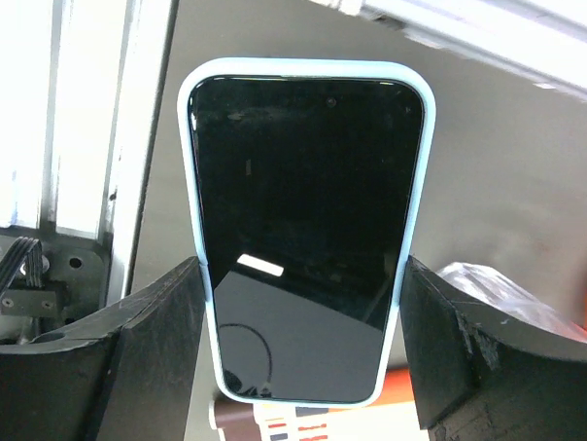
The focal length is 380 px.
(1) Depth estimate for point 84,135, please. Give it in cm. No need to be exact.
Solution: About 19cm.
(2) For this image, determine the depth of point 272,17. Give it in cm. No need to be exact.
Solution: About 18cm.
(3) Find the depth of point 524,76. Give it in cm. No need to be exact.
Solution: About 21cm.
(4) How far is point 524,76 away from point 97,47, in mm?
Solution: About 224mm.
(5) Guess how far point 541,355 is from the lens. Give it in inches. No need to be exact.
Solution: About 2in.
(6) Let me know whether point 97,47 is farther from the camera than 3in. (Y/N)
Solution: Y.
